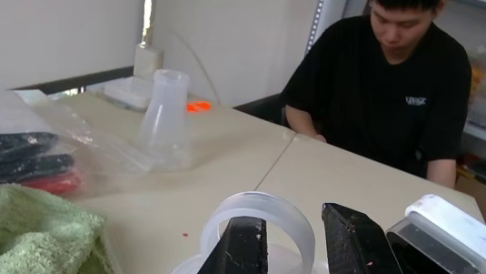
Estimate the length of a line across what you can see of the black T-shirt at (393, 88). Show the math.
True span ≈ 47.4 cm
Edges: (306, 56), (466, 115)
Apparent span = √((466 - 306)² + (115 - 56)²) = 171 px
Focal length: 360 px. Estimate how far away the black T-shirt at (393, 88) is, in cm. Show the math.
Distance = focal length · true span / apparent span = 360 · 47.4 / 171 = 99.8 cm
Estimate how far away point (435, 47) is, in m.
0.930
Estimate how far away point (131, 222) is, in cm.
40.5
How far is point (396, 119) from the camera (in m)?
1.021
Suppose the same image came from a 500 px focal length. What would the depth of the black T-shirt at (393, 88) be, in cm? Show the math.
Distance = focal length · true span / apparent span = 500 · 47.4 / 171 = 138.6 cm
